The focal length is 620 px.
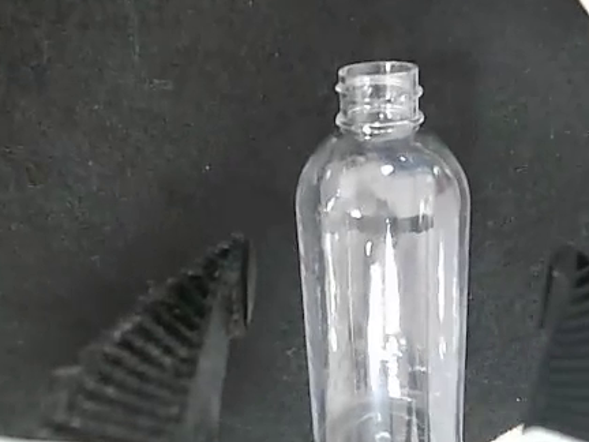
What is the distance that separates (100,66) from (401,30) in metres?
0.077

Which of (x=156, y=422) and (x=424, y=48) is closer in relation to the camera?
(x=156, y=422)

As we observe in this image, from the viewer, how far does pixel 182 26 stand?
15.2 centimetres

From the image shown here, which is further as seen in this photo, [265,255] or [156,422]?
[265,255]

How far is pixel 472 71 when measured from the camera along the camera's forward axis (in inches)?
6.22

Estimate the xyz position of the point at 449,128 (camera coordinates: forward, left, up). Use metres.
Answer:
(0.165, -0.042, 0.025)

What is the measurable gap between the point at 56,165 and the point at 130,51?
37 mm

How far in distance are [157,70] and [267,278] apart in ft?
0.220

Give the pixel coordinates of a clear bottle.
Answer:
[385,308]

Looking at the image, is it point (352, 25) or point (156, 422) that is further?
point (352, 25)

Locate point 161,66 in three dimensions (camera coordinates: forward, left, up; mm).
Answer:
(156, 34, 39)

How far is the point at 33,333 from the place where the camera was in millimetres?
184

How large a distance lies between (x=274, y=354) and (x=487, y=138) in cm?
9.0

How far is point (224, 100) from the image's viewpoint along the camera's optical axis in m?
0.161

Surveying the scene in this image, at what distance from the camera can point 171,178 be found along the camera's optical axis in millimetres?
168

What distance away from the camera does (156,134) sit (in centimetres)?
16.3

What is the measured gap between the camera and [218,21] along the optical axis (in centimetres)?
15.2

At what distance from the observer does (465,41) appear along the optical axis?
0.508 feet
